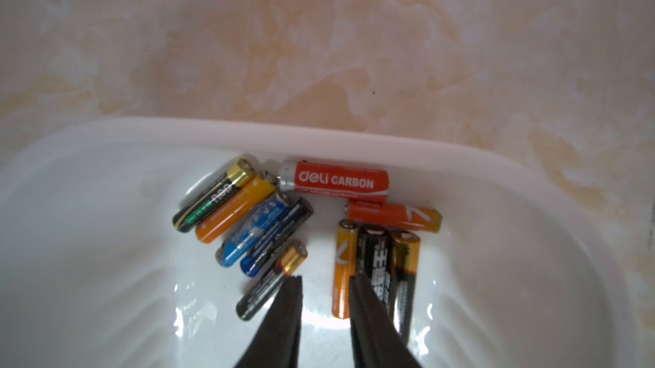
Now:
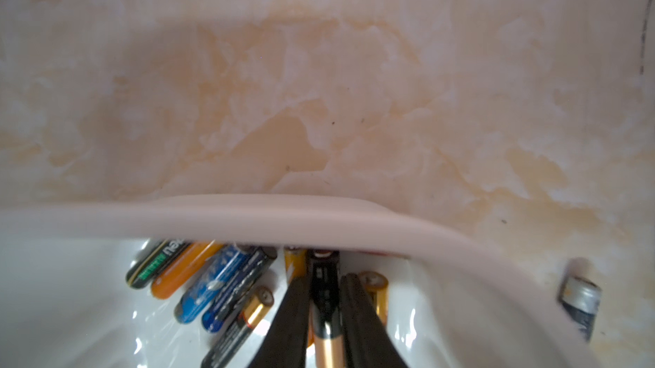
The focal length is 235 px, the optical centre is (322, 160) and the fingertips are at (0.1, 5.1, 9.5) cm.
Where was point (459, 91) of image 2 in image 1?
[492, 72]
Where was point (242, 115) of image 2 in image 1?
[289, 78]
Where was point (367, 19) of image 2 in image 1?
out of view
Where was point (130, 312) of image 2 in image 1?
[173, 255]
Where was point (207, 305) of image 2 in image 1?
[246, 251]
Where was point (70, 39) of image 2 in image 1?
out of view
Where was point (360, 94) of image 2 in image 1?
[401, 67]
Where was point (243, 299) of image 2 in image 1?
[279, 249]
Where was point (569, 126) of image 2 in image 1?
[587, 113]
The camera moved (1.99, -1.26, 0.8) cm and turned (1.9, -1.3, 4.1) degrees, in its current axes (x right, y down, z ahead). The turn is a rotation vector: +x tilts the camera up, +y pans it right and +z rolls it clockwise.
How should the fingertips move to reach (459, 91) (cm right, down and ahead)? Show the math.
In image 1: (492, 72)
Lens distortion: small
With the camera's turn undone = (492, 72) rotated by (-1.9, 1.3, -4.1) degrees = (491, 67)
Parallax in x = 491 - 459 = 32 px
Pixels from centre = 491 - 322 = 169 px
Depth = (focal length * move right - pixels from centre * move ahead) / parallax = (235 * 1.99 - 169 * 0.8) / 32 = (467.65 - 135.2) / 32 = 332.45 / 32 = 10.4 cm
Right of the camera ≈ 6.1 cm
Down from the camera ≈ -2.8 cm
Offset = (right, down, depth) - fingertips = (6.1, -2.8, 10.4) - (0.1, 5.1, 9.5) = (6.0, -7.9, 0.9) cm
Between the fingers? no
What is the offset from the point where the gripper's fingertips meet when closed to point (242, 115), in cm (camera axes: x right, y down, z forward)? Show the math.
In image 1: (289, 78)
Lens distortion: small
With the camera's turn undone = (289, 78) rotated by (-1.9, 1.3, -4.1) degrees = (289, 89)
Parallax in x = 289 - 242 = 47 px
Pixels from centre = 289 - 322 = -33 px
Depth = (focal length * move right - pixels from centre * move ahead) / parallax = (235 * 1.99 - (-33) * 0.8) / 47 = (467.65 - (-26.4)) / 47 = 494.05 / 47 = 10.5 cm
Right of the camera = (x - centre x) * depth / focal length = (242 - 322) * 10.5 / 235 = -3.6 cm
Down from the camera = (y - centre y) * depth / focal length = (115 - 160) * 10.5 / 235 = -2.0 cm
Offset = (right, down, depth) - fingertips = (-3.6, -2.0, 10.5) - (0.1, 5.1, 9.5) = (-3.7, -7.1, 1.0) cm
Between the fingers? no
